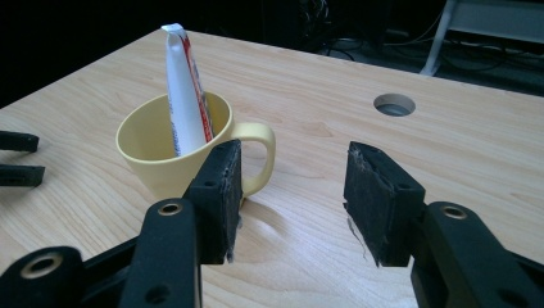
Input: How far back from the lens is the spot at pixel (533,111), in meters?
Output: I'd estimate 0.319 meters.
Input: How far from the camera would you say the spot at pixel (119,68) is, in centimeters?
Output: The depth is 51.2 centimeters.
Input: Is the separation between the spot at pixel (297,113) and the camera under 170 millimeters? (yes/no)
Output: no
